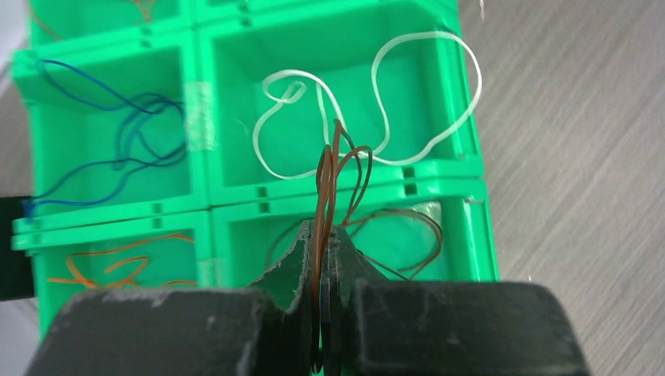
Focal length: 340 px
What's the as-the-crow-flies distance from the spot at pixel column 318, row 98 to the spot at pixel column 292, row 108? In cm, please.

2.4 centimeters

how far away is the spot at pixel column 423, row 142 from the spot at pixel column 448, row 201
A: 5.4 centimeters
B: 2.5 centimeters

A

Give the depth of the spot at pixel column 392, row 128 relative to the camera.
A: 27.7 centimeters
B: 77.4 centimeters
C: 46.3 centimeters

A

